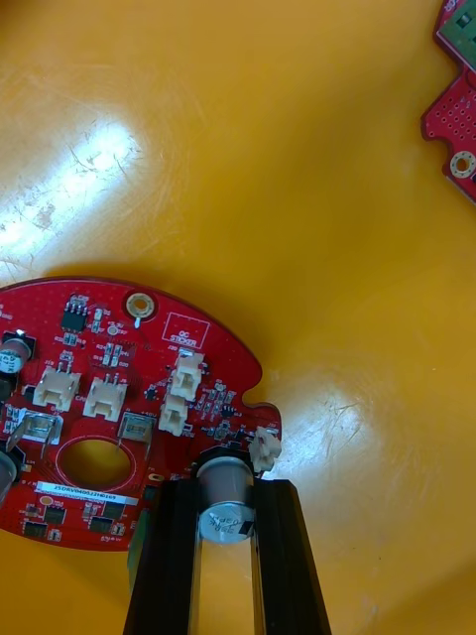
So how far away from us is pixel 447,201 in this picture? About 101 millimetres.
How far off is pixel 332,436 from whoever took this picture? About 120 millimetres.
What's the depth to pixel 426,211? About 101 millimetres.
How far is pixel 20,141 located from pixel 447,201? About 106 millimetres.
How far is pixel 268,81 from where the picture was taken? About 89 millimetres.
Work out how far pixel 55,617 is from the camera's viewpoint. About 127 millimetres.
